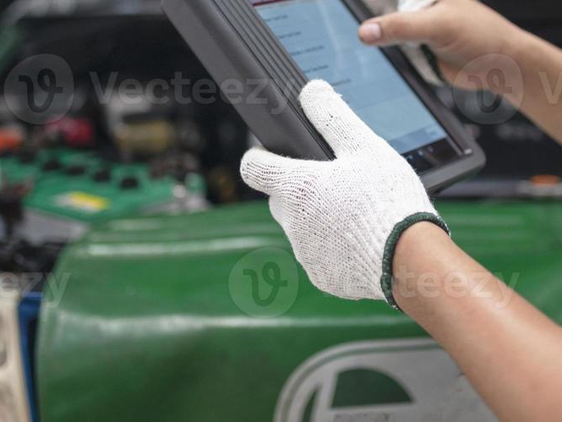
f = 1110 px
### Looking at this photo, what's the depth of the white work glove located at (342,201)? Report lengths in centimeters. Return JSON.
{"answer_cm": 65.1}

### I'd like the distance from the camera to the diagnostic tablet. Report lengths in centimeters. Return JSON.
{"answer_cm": 78.1}

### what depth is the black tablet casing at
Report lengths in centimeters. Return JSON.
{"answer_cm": 72.5}

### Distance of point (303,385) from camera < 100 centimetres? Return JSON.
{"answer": true}

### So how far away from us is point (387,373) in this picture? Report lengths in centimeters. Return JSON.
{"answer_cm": 80.3}

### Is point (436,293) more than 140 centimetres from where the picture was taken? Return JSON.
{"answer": false}

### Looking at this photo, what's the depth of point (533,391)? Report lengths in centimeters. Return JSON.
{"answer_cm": 53.9}

